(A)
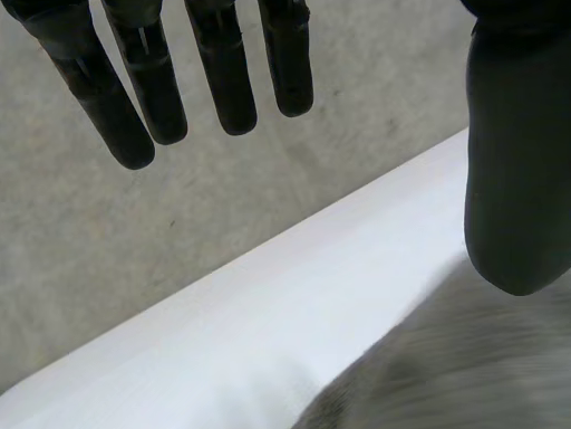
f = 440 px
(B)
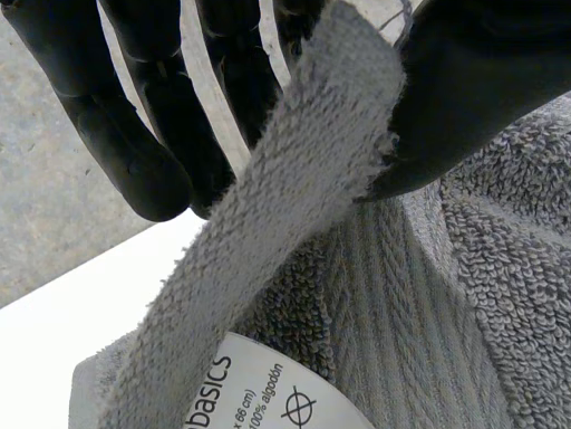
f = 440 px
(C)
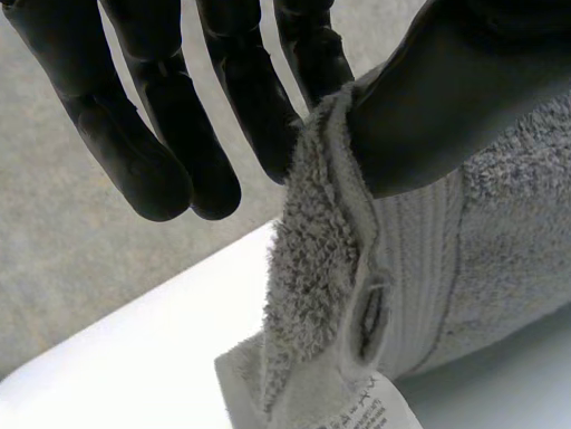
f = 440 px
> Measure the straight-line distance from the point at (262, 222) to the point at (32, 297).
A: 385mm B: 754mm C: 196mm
A
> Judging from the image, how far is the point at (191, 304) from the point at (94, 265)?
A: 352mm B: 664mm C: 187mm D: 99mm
C
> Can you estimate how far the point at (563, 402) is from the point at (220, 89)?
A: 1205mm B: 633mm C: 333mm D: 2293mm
B
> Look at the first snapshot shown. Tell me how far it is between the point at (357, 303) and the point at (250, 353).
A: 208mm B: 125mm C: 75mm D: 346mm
B
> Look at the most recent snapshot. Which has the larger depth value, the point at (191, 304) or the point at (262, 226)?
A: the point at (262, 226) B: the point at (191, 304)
A
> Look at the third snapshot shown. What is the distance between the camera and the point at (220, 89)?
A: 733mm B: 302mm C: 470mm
A
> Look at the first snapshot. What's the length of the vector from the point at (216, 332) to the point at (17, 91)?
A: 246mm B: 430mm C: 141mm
B
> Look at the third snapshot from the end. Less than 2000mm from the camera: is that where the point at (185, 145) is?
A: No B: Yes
B
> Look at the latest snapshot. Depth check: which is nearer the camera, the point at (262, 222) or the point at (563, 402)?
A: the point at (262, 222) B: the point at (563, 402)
B
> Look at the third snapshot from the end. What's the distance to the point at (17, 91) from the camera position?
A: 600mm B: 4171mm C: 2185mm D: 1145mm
A
